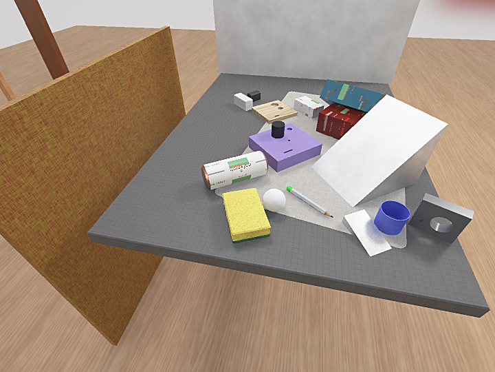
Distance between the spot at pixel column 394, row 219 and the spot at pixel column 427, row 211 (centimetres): 6 centimetres
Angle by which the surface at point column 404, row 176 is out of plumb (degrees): 0 degrees
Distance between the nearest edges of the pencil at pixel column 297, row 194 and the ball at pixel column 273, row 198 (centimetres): 3 centimetres
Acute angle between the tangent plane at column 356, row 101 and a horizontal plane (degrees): 57 degrees
